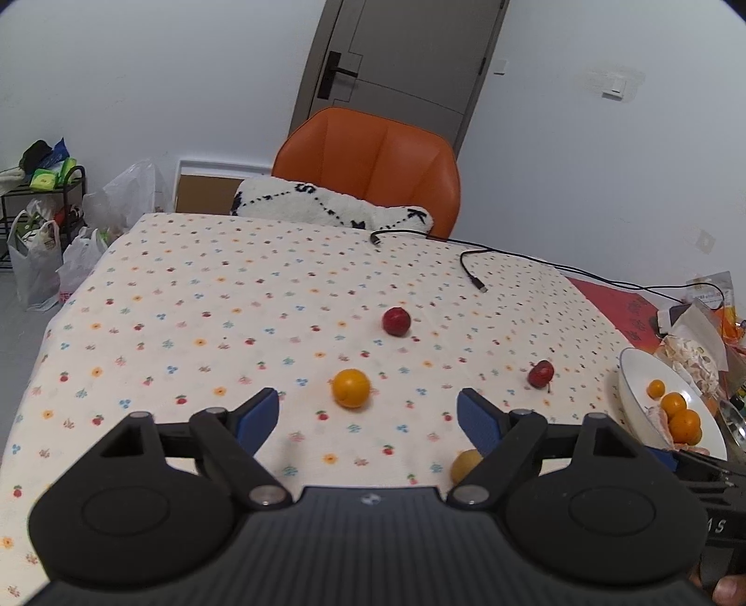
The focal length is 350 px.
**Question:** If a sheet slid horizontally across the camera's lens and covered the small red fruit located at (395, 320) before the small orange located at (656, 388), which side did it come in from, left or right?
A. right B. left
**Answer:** B

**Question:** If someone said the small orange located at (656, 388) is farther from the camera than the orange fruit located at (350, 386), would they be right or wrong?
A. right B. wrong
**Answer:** A

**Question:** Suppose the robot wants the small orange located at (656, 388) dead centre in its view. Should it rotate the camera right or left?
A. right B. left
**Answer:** A

